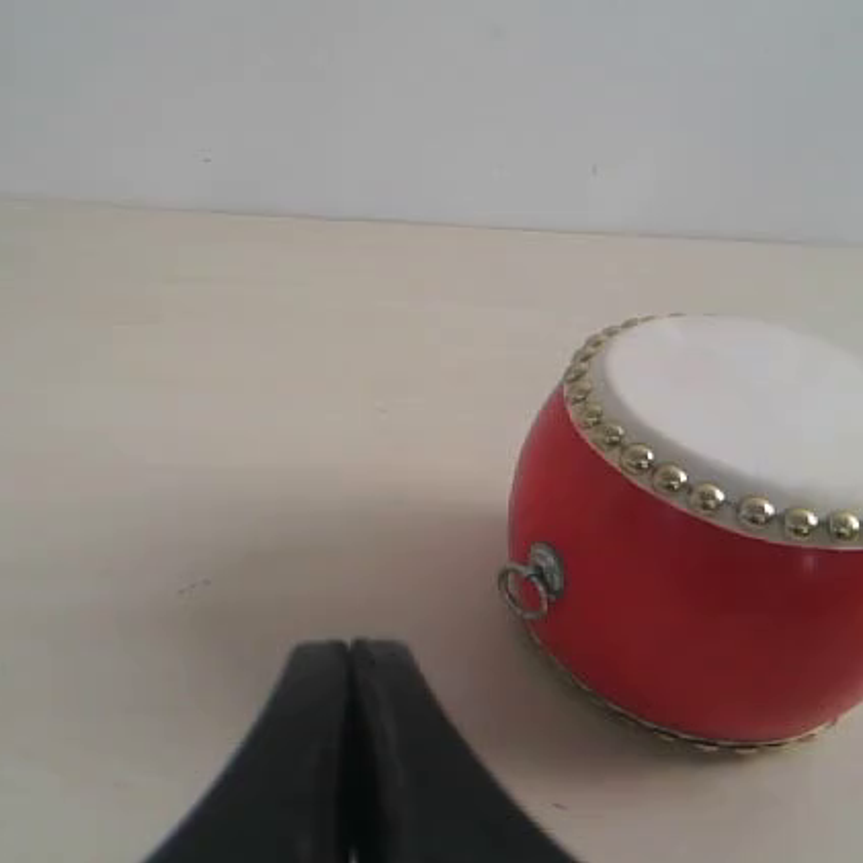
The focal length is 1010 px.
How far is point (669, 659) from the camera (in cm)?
30.3
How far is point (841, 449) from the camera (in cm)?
29.6
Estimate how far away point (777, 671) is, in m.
0.296
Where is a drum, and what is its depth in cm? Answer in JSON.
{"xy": [732, 533], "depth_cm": 28.0}
